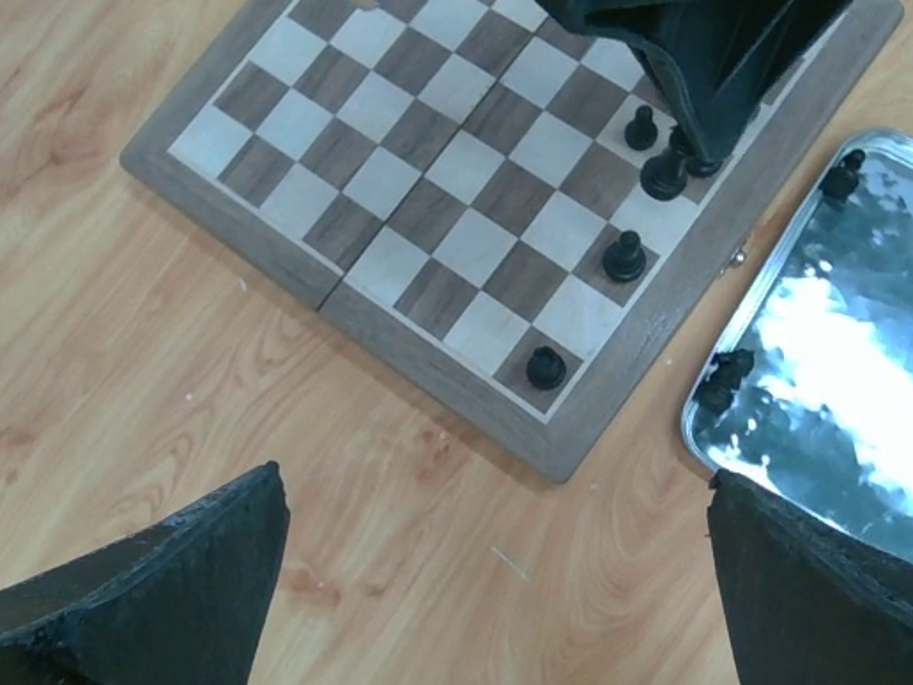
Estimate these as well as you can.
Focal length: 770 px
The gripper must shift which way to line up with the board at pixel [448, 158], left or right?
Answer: left
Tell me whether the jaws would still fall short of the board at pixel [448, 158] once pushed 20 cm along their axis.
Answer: yep
